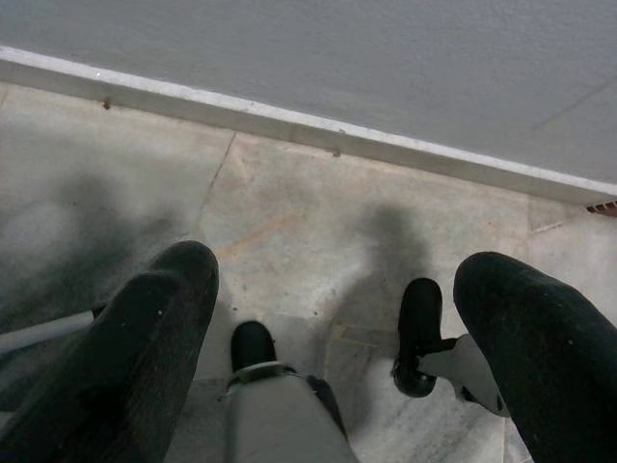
<question>Estimate depth: pixel (x=366, y=134).</question>
<answer>59.7cm</answer>
<question>Distance of the floor seen at (x=289, y=222) from the lens?</question>
<answer>62.4cm</answer>
<question>Say which is more distant from the camera: pixel (x=132, y=340) or pixel (x=420, y=447).</question>
<answer>Pixel (x=420, y=447)</answer>
<question>If I'm looking through this camera, how far away is pixel (x=568, y=390)?</question>
<answer>6.4cm</answer>
<question>Estimate the camera's range to pixel (x=566, y=147).</question>
<answer>55.2cm</answer>
<question>What's farther from the viewpoint: pixel (x=345, y=79) or pixel (x=312, y=281)?</question>
<answer>Pixel (x=312, y=281)</answer>
